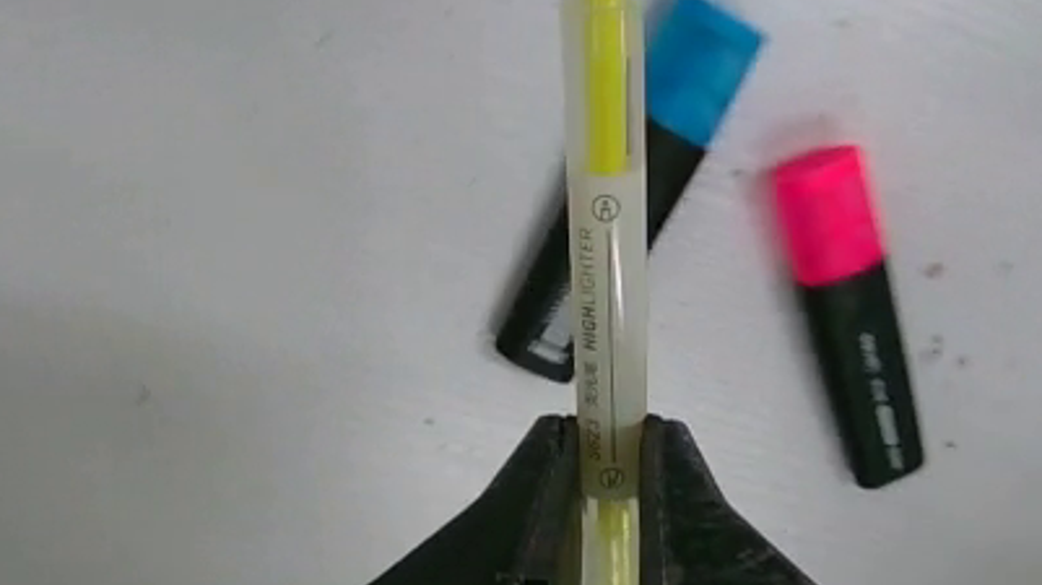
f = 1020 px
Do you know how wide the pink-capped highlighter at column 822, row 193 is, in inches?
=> 1.0 inches
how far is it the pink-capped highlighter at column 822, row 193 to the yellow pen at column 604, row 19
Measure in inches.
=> 6.3 inches
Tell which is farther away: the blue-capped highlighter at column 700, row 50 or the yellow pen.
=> The blue-capped highlighter
